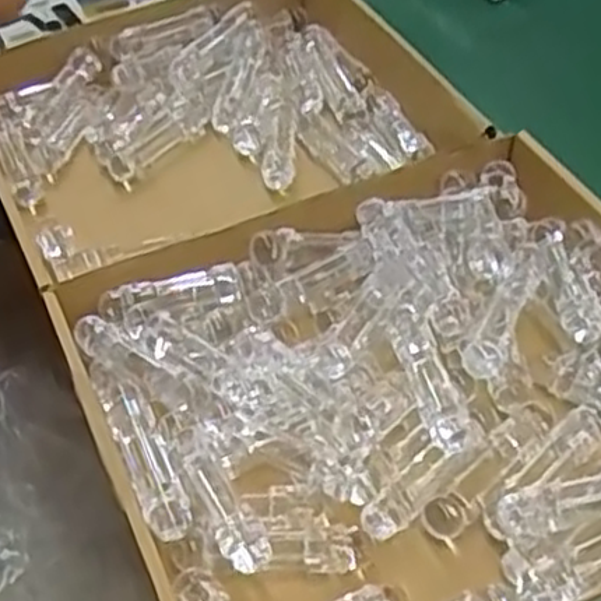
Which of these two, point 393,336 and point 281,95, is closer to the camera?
point 393,336

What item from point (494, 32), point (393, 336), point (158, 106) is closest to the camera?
point (393, 336)

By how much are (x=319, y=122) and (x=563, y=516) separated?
1.162ft

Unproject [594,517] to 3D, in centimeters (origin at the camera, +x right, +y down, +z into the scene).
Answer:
(13.6, 10.1, 44.1)

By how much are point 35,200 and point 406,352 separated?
0.297 metres

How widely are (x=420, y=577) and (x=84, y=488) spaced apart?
0.375m

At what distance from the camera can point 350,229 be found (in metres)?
0.586

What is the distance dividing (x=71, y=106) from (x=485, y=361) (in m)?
0.383

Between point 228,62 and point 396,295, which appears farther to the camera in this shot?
point 228,62

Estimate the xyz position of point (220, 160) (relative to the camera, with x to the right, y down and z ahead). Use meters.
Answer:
(-0.060, -0.103, 0.689)

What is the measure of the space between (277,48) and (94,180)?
177 millimetres

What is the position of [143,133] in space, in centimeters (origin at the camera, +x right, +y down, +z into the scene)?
(-11.7, -12.3, 69.3)

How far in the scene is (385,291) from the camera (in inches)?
21.91

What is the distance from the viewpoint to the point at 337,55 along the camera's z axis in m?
0.751

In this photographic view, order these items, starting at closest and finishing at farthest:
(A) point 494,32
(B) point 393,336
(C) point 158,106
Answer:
(B) point 393,336, (C) point 158,106, (A) point 494,32

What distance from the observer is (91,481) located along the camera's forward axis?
2.456ft

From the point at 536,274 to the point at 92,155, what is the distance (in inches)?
13.05

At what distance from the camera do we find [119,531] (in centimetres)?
72.8

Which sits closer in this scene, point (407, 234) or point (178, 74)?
point (407, 234)

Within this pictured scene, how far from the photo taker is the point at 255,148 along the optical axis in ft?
2.208

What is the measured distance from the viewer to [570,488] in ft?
1.471

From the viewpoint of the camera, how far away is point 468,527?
46.9 centimetres

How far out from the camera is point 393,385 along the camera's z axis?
51.2 centimetres
